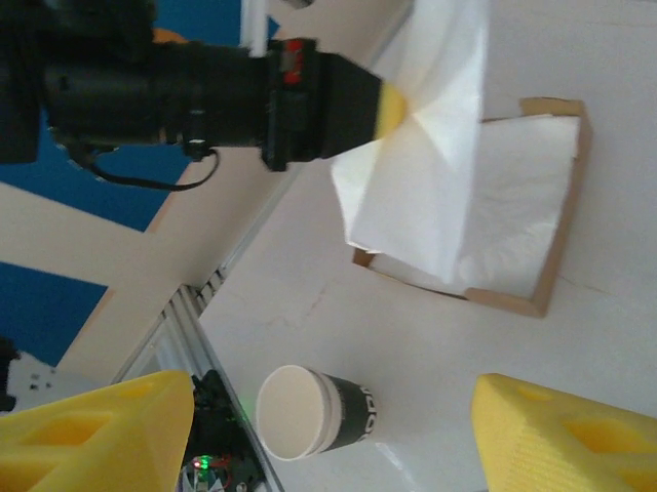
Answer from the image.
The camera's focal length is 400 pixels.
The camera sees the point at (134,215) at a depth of 67.3 cm.
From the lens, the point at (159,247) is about 73.4 cm away.
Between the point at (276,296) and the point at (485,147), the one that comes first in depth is the point at (485,147).
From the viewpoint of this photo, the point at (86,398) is 7.6 cm away.
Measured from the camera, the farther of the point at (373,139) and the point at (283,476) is the point at (283,476).
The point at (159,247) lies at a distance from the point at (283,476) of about 44.3 cm.
